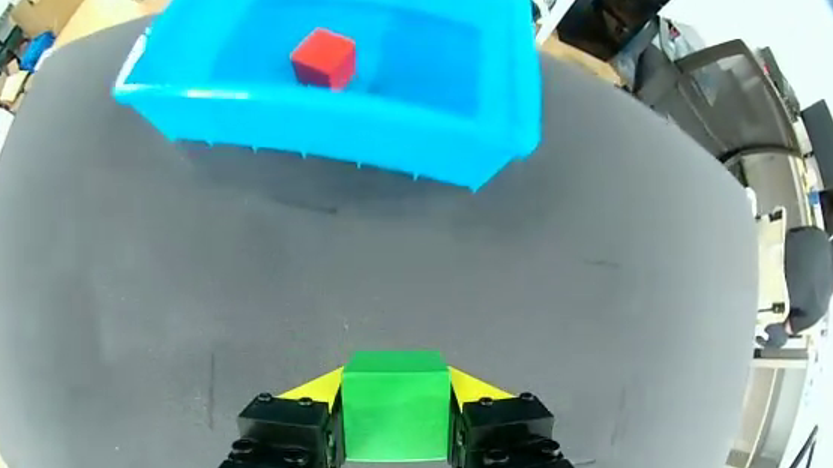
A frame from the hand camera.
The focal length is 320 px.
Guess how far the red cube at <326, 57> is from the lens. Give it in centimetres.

around 15.3 cm

